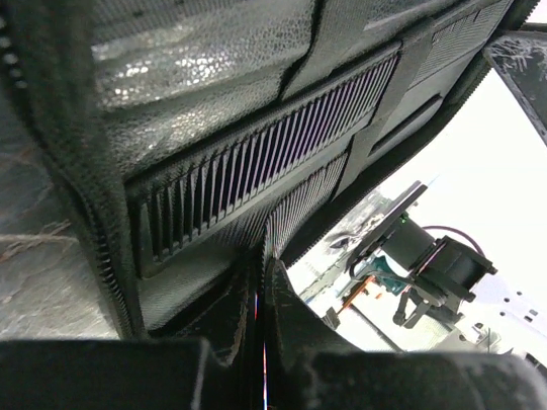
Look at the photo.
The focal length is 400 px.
distance from camera to the spot at (195, 296)	13 cm
lens-to-spot at (378, 30) distance	10 cm
depth at the spot at (228, 67)	7 cm
the spot at (209, 69) depth	6 cm
camera range to the spot at (13, 228)	6 cm
the spot at (109, 15) z distance from camera	4 cm
depth reading for the spot at (309, 51)	8 cm
